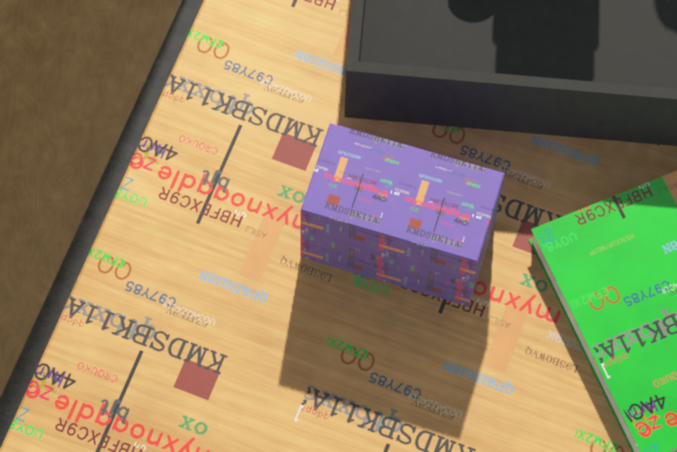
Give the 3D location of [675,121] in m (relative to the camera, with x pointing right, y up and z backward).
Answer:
(0.222, 0.069, -1.548)

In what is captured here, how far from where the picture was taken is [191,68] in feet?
5.256

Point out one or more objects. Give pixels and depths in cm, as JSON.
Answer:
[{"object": "box", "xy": [399, 214], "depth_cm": 147.4}]

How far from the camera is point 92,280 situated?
5.073 feet

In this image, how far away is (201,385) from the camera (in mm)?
1522

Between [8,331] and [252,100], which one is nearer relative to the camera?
[252,100]

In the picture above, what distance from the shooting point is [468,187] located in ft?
4.860

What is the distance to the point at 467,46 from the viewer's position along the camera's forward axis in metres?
1.607

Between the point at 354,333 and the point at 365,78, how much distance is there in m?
0.166

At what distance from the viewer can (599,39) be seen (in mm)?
1611

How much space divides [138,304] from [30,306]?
67.5 centimetres

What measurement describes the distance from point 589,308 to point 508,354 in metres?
0.061

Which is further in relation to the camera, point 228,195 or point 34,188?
point 34,188

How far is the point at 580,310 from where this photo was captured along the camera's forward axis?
1.522 m

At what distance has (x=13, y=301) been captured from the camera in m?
2.127

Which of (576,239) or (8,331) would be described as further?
(8,331)

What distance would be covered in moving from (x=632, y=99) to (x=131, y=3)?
751mm

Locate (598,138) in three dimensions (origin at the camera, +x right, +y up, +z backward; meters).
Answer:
(0.175, 0.059, -1.585)
